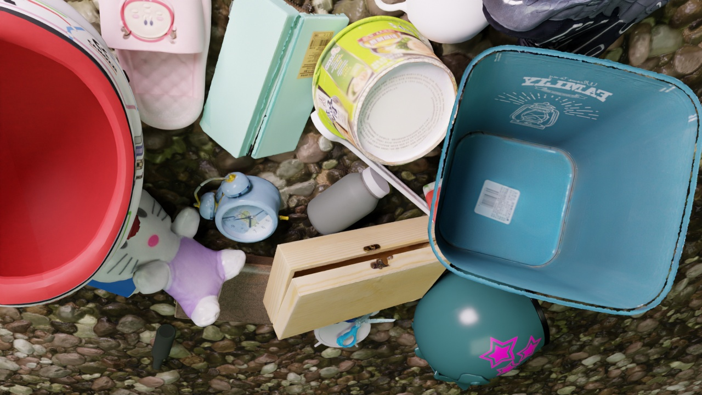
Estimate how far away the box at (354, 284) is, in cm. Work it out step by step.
Endpoints: (263, 297), (431, 248)
Physical span ≈ 24.6 cm
Span in pixels = √((431 - 263)² + (297 - 248)²) = 175 px
Focal length ≈ 500 px
Distance = focal length × physical span / span in pixels = 500 × 24.6 / 175 = 70.3 cm
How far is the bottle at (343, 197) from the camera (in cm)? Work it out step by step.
Endpoints: (312, 226), (383, 178)
Physical span ≈ 11.5 cm
Span in pixels = √((383 - 312)² + (226 - 178)²) = 86 px
Distance = focal length × physical span / span in pixels = 500 × 11.5 / 86 = 66.9 cm
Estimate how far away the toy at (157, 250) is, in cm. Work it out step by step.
Endpoints: (104, 263), (216, 319)
Physical span ≈ 16.3 cm
Span in pixels = √((216 - 104)² + (319 - 263)²) = 125 px
Distance = focal length × physical span / span in pixels = 500 × 16.3 / 125 = 65.2 cm
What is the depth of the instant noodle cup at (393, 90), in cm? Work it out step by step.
Endpoints: (385, 15), (385, 165)
Physical span ≈ 15.8 cm
Span in pixels = 165 - 15 = 150 px
Distance = focal length × physical span / span in pixels = 500 × 15.8 / 150 = 52.7 cm
